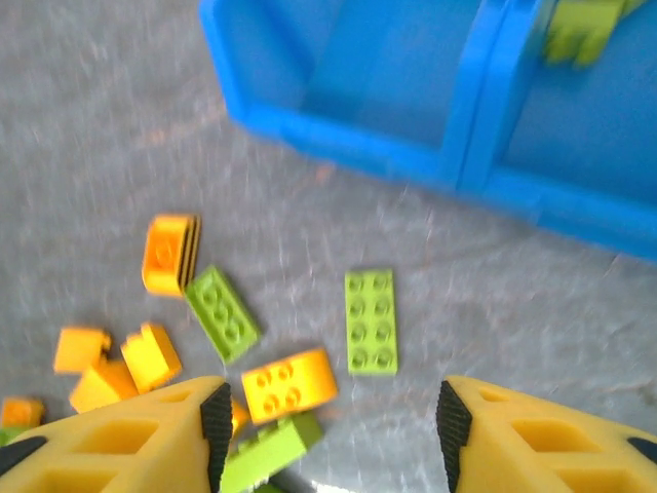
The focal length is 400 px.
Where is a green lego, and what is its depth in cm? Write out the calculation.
Pixel: (283, 442)
Endpoints: (256, 437), (278, 470)
Apparent span = sqrt((278 - 256)**2 + (470 - 437)**2) = 40 px
Real span ~ 2.4 cm
Distance from the camera = focal length * real span / apparent span = 400 * 2.4 / 40 = 24.0 cm
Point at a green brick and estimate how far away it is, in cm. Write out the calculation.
Pixel: (368, 290)
Endpoints: (368, 271), (373, 374)
Apparent span = sqrt((373 - 368)**2 + (374 - 271)**2) = 103 px
Real span ~ 6.5 cm
Distance from the camera = focal length * real span / apparent span = 400 * 6.5 / 103 = 25.2 cm
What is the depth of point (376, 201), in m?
0.28
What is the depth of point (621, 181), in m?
0.23
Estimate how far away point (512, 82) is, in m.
0.17
